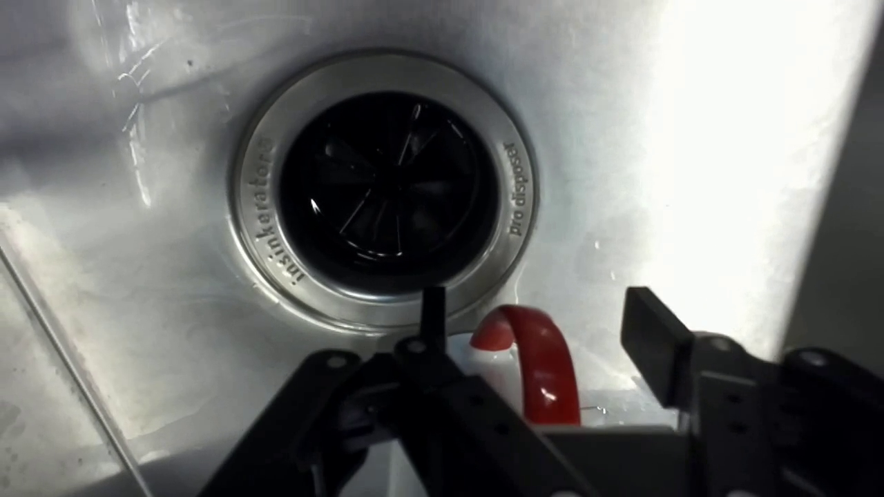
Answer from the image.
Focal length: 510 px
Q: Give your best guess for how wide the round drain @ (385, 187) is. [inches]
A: 4.5 inches
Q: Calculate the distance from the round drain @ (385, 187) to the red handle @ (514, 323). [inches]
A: 3.5 inches
